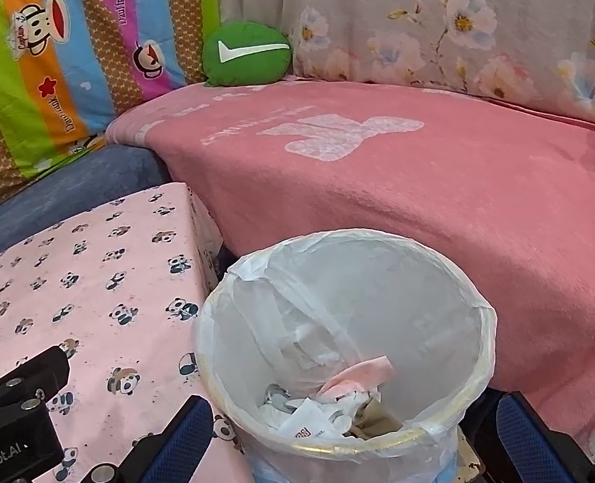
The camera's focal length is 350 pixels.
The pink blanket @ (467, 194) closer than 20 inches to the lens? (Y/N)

Y.

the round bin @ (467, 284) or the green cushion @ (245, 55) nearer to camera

The round bin.

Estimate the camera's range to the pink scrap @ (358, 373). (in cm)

About 44.5 centimetres.

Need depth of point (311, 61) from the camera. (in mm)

About 1196 millimetres.

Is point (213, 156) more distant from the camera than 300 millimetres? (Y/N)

Y.

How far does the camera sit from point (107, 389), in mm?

About 251 millimetres.

